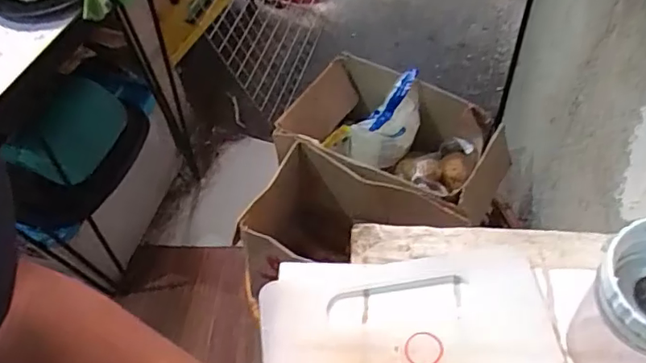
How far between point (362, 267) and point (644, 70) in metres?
0.385

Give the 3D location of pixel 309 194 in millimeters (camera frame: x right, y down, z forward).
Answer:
(-24, 24, 1029)

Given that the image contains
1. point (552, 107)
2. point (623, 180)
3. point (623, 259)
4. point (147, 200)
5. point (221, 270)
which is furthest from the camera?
point (147, 200)

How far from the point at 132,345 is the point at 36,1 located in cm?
92.5

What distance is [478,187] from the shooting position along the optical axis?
0.897m

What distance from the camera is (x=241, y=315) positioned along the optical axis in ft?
5.176

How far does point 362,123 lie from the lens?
3.222 feet

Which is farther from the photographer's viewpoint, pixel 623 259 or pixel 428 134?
pixel 428 134

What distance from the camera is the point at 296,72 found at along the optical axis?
2.093 meters

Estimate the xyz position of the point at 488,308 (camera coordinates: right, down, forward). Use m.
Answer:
(0.148, 0.114, 0.479)

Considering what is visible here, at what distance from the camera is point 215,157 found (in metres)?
1.842

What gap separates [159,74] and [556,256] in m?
1.225

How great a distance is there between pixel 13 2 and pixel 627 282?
1109 mm

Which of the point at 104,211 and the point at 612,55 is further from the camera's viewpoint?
the point at 104,211

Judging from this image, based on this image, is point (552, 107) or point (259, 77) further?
point (259, 77)

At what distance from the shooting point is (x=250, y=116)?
188.3 centimetres

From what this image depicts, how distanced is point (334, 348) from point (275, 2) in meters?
1.863

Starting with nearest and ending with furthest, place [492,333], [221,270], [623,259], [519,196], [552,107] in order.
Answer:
[623,259] < [492,333] < [552,107] < [519,196] < [221,270]

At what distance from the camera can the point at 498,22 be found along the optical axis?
223.2cm

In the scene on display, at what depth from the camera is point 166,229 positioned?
168.5 centimetres

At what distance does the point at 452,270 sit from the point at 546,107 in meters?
0.602

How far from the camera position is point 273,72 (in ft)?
6.656

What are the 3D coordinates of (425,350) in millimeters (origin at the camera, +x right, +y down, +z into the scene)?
(87, 144, 457)
